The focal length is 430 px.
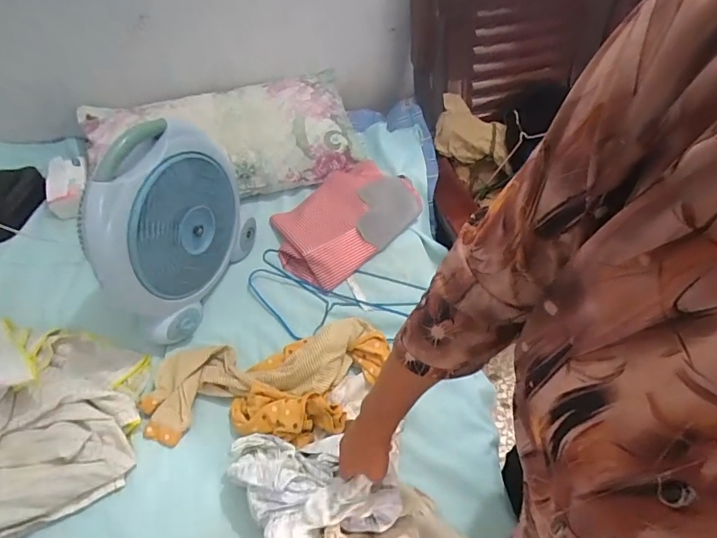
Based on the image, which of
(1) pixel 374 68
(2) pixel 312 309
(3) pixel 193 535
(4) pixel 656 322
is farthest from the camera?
(1) pixel 374 68

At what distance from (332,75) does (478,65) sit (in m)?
0.427

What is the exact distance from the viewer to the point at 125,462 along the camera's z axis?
71.1 centimetres

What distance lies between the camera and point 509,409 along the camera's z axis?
4.304 ft

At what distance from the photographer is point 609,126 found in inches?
8.72

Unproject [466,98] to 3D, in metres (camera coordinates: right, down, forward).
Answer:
(0.335, -0.525, 1.339)

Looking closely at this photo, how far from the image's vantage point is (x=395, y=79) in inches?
58.79

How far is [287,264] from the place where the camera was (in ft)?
3.184

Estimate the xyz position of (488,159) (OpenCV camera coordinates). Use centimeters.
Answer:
(37.4, -31.5, 124.5)

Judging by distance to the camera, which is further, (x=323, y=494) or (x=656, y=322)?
(x=323, y=494)

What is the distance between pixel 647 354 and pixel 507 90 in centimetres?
131.2

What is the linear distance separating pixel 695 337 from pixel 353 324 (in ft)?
2.109

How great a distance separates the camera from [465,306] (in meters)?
0.378

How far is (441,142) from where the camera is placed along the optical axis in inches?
47.36

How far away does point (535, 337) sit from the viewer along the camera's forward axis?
302 mm

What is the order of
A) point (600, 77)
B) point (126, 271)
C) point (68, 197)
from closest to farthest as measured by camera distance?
point (600, 77) → point (126, 271) → point (68, 197)

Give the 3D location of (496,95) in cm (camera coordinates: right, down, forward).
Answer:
(42.7, -53.7, 134.2)

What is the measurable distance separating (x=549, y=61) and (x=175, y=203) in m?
1.174

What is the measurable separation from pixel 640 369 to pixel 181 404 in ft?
2.441

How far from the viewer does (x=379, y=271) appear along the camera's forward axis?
952mm

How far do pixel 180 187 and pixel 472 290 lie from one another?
0.572 meters

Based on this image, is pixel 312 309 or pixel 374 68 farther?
pixel 374 68

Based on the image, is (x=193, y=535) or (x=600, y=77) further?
(x=193, y=535)
